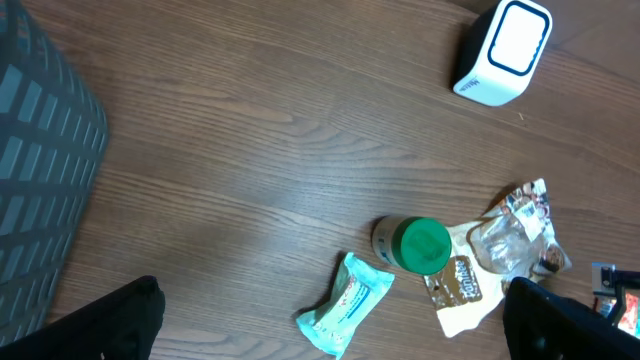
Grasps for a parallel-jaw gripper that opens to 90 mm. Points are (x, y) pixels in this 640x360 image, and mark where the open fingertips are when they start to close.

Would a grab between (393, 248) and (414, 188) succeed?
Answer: No

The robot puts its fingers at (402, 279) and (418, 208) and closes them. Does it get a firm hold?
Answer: Yes

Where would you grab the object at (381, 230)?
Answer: [[406, 278], [419, 209]]

